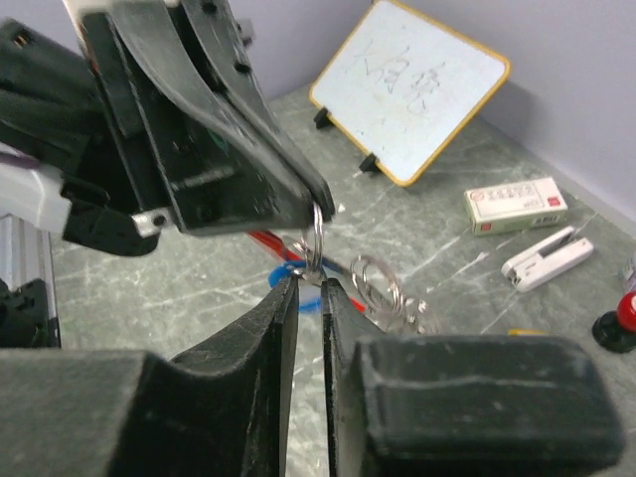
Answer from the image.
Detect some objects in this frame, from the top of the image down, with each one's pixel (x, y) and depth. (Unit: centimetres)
small whiteboard: [402, 83]; 59.3 cm
staple box: [503, 208]; 49.2 cm
white stapler: [559, 251]; 45.4 cm

